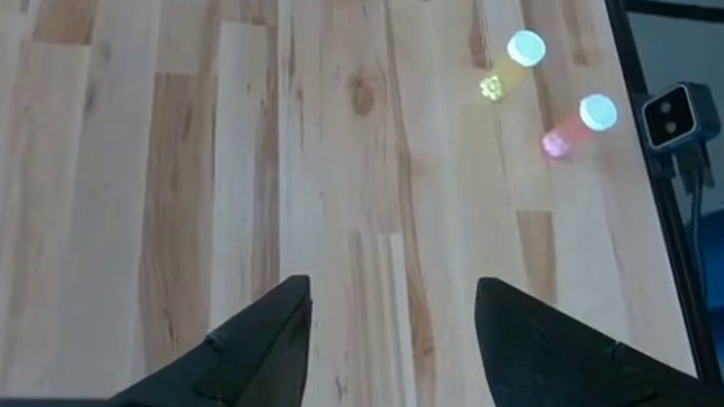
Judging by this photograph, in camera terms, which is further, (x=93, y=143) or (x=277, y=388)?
(x=93, y=143)

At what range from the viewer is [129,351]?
30.2 centimetres

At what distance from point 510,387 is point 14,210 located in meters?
0.33

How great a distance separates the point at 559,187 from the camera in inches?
16.31

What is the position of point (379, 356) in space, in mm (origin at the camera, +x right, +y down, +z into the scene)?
(12, 102, 338)

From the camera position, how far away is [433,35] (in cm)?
43.4

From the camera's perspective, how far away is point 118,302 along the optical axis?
0.31 m

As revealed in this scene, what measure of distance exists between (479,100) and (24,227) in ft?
1.12

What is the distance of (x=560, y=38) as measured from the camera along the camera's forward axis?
1.533 ft

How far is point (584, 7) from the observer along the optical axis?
48.8cm

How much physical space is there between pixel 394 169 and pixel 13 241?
0.841 feet

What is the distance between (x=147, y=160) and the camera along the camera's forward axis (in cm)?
34.2

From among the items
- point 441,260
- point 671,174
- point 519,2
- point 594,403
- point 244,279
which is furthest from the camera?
point 519,2

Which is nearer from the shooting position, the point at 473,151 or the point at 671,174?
the point at 473,151

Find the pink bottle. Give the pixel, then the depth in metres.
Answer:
(588,119), 0.367 metres

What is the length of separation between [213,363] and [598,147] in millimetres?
437

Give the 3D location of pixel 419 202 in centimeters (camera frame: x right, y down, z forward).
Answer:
(4.3, 0.0, 38.1)

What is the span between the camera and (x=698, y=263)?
1.376 feet
